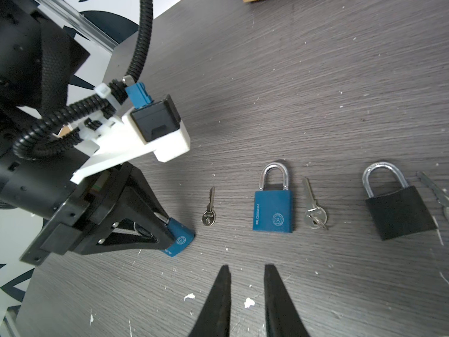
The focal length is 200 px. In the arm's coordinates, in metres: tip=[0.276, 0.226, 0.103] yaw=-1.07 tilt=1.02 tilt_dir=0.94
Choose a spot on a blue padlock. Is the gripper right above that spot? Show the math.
Blue padlock: pixel (273, 211)
Spot straight below the gripper: (309, 265)
Error right in the image ≈ -0.022 m
Error up in the image ≈ 0.042 m
Image right, in the arm's axes = (cos(yaw), sin(yaw)) = (cos(-1.07), sin(-1.07)) = (0.480, -0.877)
Image up, in the arm's axes = (-sin(yaw), cos(yaw)) = (0.877, 0.480)
Move = error right * image right + error up * image up = -0.022 * (0.480, -0.877) + 0.042 * (0.877, 0.480) = (0.026, 0.039) m
Target = tip + move = (0.276, 0.226) + (0.026, 0.039) = (0.302, 0.265) m
Distance to move = sqrt(0.026^2 + 0.039^2) = 0.047 m
Lined up (within 0.02 m)? 0.047 >= 0.02, so no
